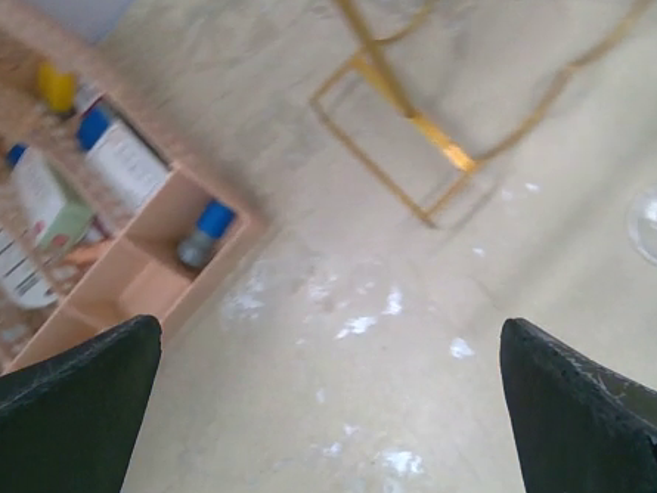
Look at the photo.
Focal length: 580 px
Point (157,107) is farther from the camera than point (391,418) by 119 mm.
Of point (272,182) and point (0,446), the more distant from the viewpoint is point (272,182).
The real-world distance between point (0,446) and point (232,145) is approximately 521 mm.
